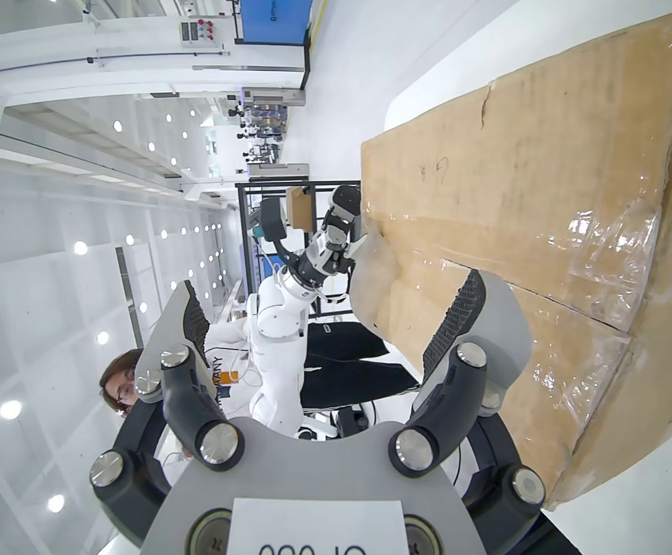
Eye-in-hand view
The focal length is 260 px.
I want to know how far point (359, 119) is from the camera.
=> About 230.9 centimetres.
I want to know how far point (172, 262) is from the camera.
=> About 556.5 centimetres.
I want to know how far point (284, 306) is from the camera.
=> About 43.4 centimetres.
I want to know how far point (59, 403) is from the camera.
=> About 357.5 centimetres.
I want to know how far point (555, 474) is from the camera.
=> About 12.9 centimetres.
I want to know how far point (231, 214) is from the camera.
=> About 641.6 centimetres.
